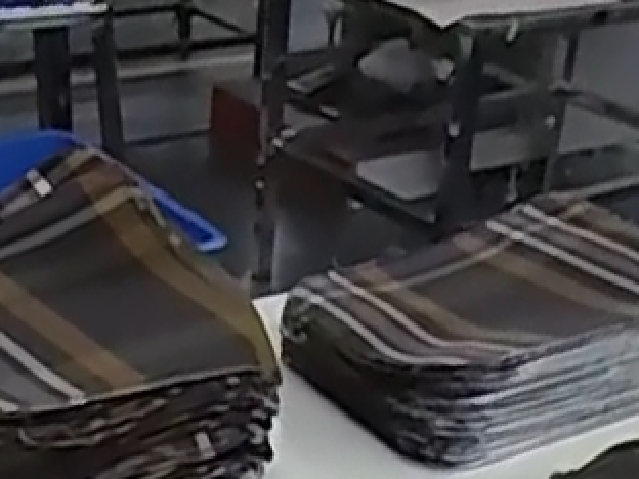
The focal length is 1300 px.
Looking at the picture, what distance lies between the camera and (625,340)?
0.602 metres

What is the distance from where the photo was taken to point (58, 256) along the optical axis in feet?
1.817

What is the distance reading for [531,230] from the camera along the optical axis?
714 mm

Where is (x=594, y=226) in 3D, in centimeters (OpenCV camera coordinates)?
(14.9, -0.6, 72.5)

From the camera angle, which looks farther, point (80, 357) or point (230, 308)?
point (230, 308)

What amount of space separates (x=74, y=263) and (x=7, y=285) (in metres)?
0.036

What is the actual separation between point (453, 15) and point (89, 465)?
5.599 ft

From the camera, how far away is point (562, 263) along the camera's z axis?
698 millimetres

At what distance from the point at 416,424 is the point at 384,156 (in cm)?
234.1

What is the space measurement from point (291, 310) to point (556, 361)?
5.16 inches

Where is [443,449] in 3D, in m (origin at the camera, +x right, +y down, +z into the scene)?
(0.053, 0.090, 0.559)

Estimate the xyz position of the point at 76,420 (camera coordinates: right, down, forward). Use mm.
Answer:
(-83, 62, 437)

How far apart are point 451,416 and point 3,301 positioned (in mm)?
194

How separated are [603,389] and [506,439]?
0.201 feet

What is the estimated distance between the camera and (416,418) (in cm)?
56.2

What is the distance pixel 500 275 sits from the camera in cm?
67.5

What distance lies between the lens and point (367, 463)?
572 millimetres

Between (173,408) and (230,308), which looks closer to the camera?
(173,408)

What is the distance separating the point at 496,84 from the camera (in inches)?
115.47

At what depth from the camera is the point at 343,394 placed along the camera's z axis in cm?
59.4
